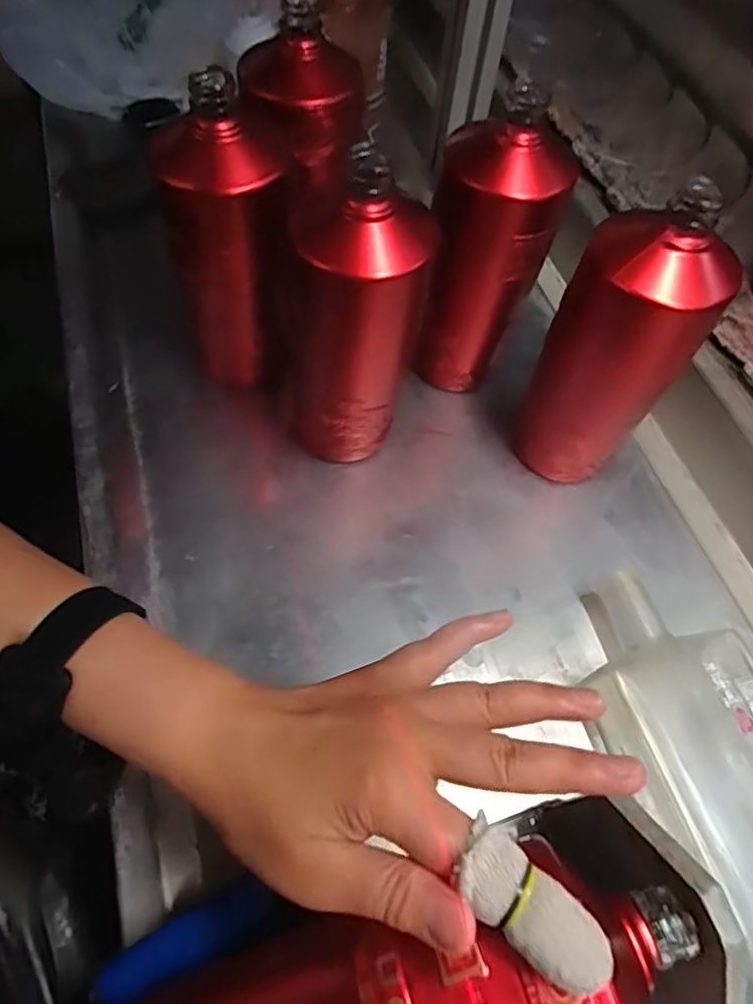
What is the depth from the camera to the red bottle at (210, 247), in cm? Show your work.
Opposite edges: (197, 71), (264, 379)
Real size parallel to the image plane ≈ 21.2 cm
Size in the image = √((264 − 197)² + (379 − 71)²) = 315 px
Focal length ≈ 630 px
Distance from the camera = focal length × real size ÷ size in the image = 630 × 21.2 ÷ 315 = 42.4 cm
